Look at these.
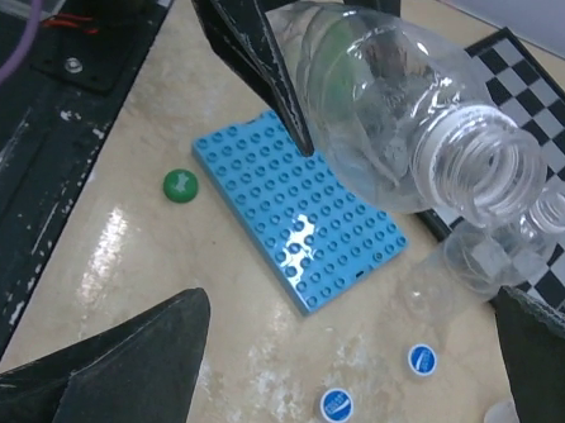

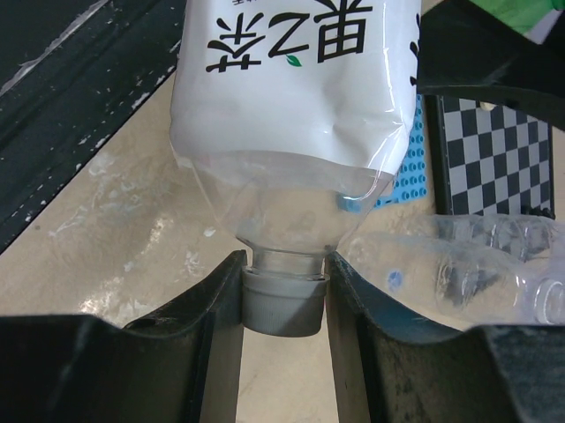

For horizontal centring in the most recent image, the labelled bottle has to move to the left.
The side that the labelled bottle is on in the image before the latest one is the right.
